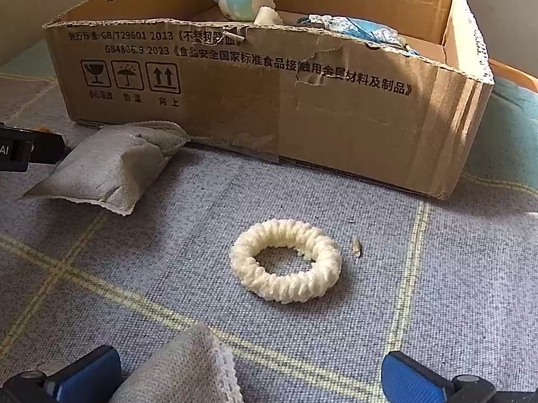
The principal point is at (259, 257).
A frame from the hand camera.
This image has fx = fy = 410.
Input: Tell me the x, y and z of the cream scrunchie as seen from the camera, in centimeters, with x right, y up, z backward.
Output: (2.5, 0.7, -17.8)
